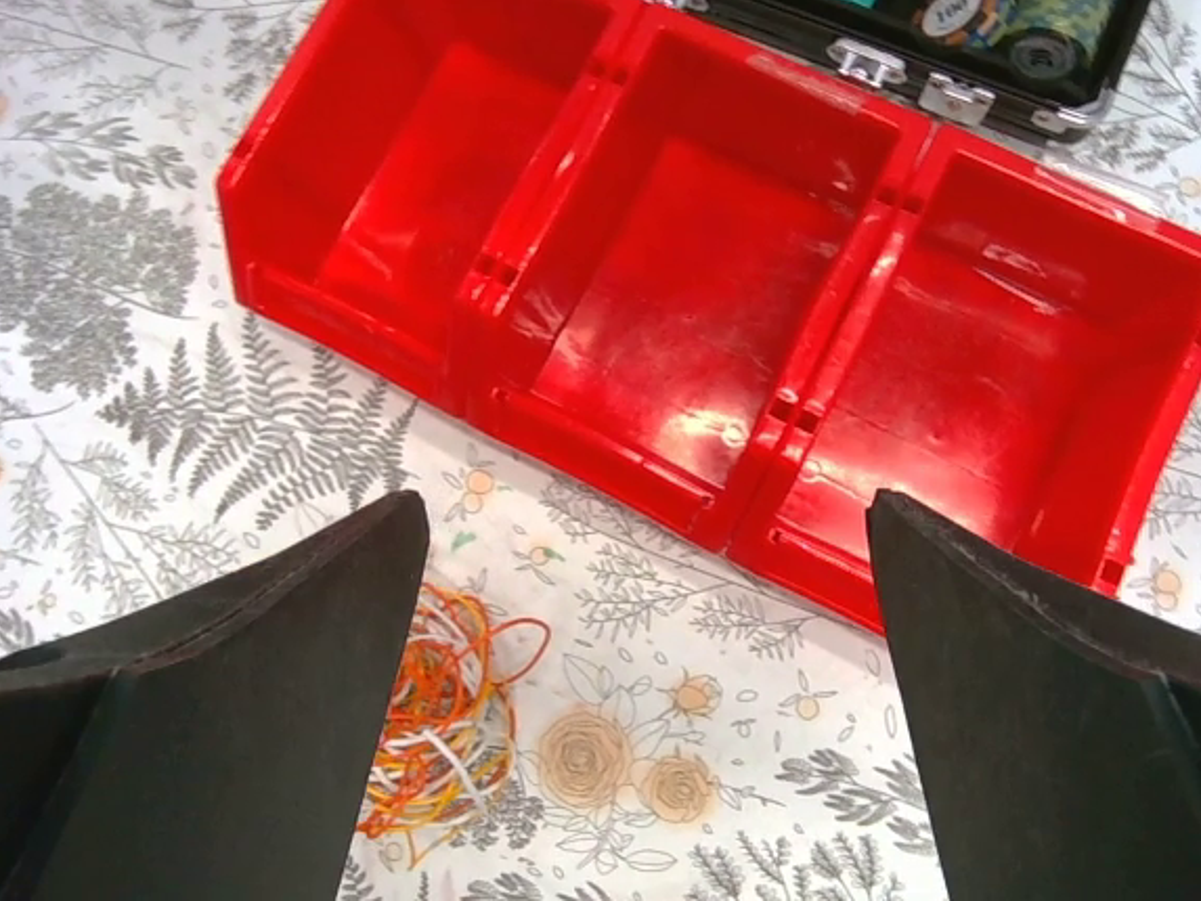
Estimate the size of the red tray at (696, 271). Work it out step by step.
Actual size ≈ 35.8 cm
Opposite edges: (271, 92), (1153, 484)
Size in the image = √((1153 − 271)² + (484 − 92)²) = 965 px
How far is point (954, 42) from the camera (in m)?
0.35
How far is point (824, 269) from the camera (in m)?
0.37
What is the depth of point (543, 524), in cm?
36.8
